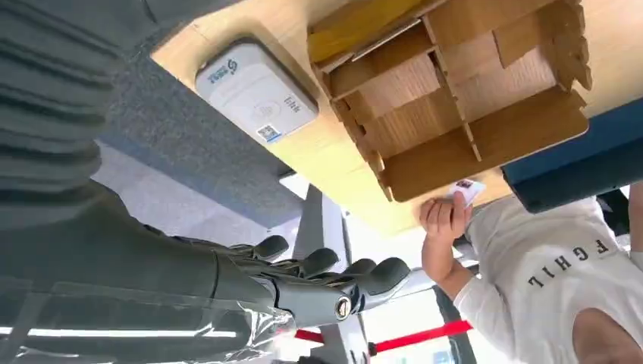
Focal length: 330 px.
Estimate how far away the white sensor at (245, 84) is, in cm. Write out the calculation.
Actual span ≈ 12.0 cm
Edge pixels: (217, 56), (292, 131)
Apparent span = √((292 − 217)² + (131 − 56)²) = 106 px
Depth = focal length × actual span / apparent span = 330 × 12.0 / 106 = 37.4 cm
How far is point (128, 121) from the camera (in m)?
1.410
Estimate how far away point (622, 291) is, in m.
0.710
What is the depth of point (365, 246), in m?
2.734
